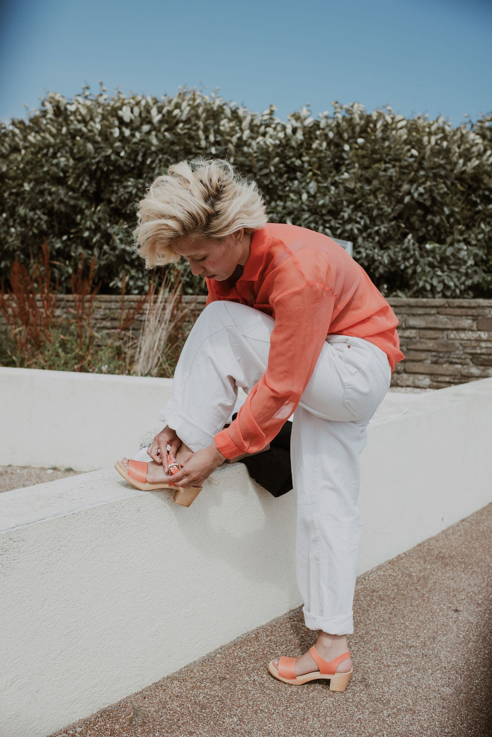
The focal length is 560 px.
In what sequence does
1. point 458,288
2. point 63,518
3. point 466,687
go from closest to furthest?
1. point 63,518
2. point 466,687
3. point 458,288

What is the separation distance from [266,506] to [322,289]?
32.6 inches

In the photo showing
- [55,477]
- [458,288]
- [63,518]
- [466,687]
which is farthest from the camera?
[458,288]

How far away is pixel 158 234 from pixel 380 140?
5.42m

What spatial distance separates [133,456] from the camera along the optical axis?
1.69 meters

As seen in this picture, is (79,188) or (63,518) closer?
(63,518)

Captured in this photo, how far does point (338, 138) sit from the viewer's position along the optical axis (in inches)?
244

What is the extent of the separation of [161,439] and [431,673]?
1096 mm

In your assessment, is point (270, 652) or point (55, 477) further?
point (55, 477)

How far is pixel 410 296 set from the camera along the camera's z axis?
19.7 ft

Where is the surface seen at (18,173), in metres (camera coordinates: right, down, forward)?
(-2.73, -2.34, 6.76)

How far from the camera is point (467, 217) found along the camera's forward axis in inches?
252

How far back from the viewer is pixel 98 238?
630 cm

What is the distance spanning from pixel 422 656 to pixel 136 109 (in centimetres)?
613

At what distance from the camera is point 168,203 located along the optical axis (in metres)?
1.39

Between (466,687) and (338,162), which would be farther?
(338,162)

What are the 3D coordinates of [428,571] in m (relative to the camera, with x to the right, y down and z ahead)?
(0.79, 0.88, 2.43)

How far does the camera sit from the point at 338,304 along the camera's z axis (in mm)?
1543

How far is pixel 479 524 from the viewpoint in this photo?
3020 millimetres

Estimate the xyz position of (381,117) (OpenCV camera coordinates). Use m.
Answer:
(1.50, -2.79, 6.27)

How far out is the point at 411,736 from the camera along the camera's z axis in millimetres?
1451

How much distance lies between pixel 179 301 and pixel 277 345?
3.57 metres

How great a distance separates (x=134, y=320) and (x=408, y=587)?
12.0ft
